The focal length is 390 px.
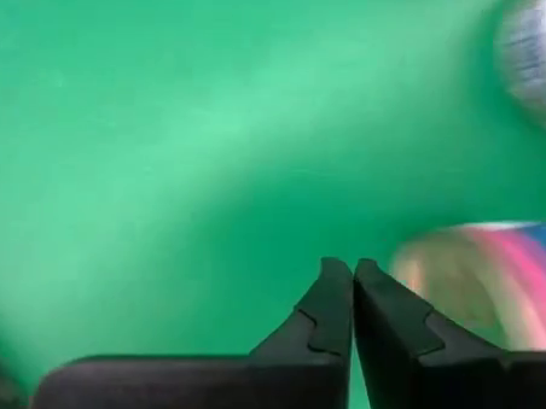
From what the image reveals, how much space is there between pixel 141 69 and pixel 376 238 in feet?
0.430

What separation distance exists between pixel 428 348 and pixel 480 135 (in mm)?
162

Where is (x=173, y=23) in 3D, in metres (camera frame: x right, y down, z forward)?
(-0.043, -0.079, 0.176)

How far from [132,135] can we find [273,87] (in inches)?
2.60

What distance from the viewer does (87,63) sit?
17.5 centimetres

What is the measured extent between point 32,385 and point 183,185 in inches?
4.42

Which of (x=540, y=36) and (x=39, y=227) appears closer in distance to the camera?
(x=540, y=36)

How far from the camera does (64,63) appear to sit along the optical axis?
0.574 ft

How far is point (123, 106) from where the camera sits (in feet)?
0.582

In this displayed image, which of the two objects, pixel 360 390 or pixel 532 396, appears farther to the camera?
pixel 360 390

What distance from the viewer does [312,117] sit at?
18.2cm

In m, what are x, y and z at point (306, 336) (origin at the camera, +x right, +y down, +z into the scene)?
(0.006, 0.021, 0.063)

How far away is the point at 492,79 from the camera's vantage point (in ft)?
0.606

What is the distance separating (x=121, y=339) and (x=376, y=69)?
17.2cm

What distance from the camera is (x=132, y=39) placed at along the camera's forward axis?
0.576 feet

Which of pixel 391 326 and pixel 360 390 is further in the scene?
pixel 360 390

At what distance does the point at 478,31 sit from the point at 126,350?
227 mm

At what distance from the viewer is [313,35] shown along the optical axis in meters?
0.179

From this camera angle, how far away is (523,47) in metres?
0.165

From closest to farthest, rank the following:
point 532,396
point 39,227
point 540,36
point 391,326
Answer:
point 532,396
point 391,326
point 540,36
point 39,227

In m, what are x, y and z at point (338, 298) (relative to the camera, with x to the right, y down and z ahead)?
(0.013, 0.019, 0.077)

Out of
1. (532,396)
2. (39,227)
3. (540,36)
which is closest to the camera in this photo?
(532,396)

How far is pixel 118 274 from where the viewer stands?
18.3 cm
